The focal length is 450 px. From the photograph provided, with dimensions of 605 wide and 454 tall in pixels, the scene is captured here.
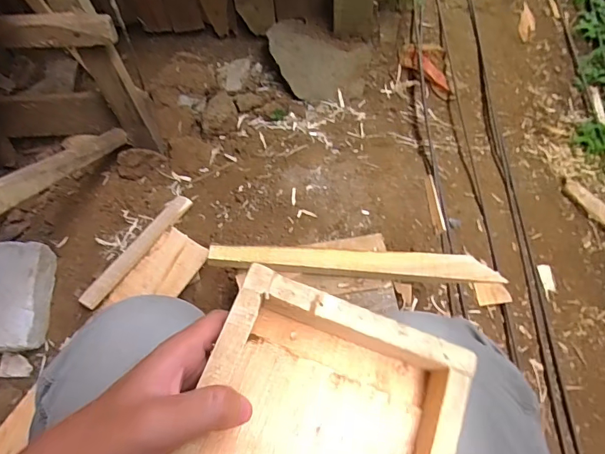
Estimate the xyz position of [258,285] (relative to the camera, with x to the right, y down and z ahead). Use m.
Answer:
(-0.026, 0.035, 0.268)

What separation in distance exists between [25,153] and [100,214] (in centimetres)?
27.3

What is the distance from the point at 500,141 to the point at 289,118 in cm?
50.0

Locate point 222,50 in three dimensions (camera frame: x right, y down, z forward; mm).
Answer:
(-216, -475, 1225)

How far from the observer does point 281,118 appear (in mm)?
1027

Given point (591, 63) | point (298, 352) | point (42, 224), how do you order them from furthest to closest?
point (591, 63)
point (42, 224)
point (298, 352)

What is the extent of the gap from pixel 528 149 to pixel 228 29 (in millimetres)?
813

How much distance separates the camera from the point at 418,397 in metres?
0.291

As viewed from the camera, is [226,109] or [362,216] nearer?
[362,216]

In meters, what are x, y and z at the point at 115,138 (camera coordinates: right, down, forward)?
(-0.379, -0.178, 0.916)

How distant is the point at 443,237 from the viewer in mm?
841

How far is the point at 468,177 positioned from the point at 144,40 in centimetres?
91.7

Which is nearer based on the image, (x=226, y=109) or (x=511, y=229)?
(x=511, y=229)

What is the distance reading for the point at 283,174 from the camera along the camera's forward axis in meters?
0.892

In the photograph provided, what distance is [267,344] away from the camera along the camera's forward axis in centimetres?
28.3

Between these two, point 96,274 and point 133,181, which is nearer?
point 96,274

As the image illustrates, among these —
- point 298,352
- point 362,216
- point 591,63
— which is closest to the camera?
point 298,352

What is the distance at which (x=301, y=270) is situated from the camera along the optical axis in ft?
2.179

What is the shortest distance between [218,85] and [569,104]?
0.889m

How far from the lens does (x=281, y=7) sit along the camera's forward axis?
114.0 centimetres

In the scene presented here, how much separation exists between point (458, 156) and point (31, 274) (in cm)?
90.0

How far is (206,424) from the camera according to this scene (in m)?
0.219

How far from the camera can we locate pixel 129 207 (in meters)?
0.946
